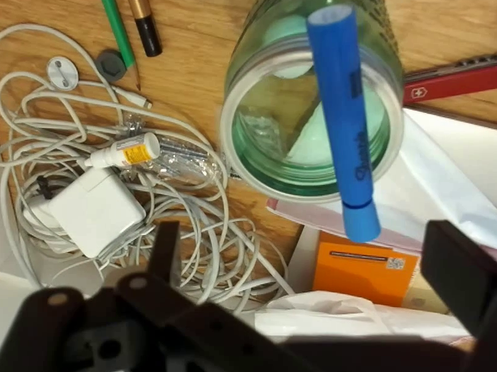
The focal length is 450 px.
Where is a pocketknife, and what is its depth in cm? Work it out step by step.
Pixel: (472, 81)
Edges: (457, 61), (463, 94)
Size in the image = sqrt((463 - 457)^2 + (94 - 61)^2) = 34 px
True size ≈ 2.6 cm
Depth = focal length * true size / size in the image = 450 * 2.6 / 34 = 34.4 cm
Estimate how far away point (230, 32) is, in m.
0.360
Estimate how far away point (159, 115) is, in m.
0.395
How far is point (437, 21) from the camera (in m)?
0.325
